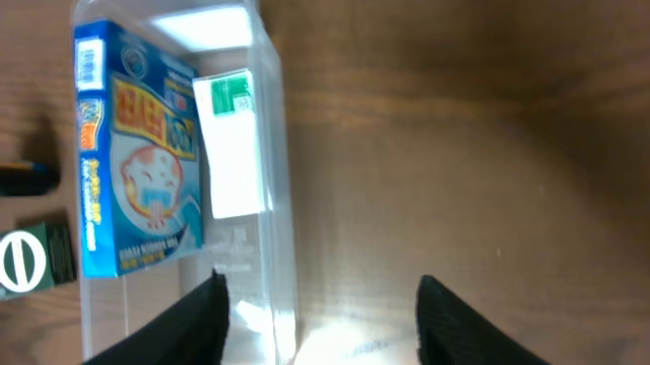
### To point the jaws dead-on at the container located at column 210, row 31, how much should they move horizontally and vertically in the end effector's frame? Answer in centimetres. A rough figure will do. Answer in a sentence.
The gripper should go 10cm left and 7cm up.

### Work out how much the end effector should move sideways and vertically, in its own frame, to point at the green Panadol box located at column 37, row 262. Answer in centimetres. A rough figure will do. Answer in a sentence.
Move 27cm left and 13cm down.

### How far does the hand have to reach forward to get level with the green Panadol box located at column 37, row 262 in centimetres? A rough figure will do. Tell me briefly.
Estimated 17cm.

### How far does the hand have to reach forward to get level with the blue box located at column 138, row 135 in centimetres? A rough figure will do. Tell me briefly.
Estimated 16cm.

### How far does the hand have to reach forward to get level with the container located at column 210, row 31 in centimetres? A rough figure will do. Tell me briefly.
Estimated 24cm.

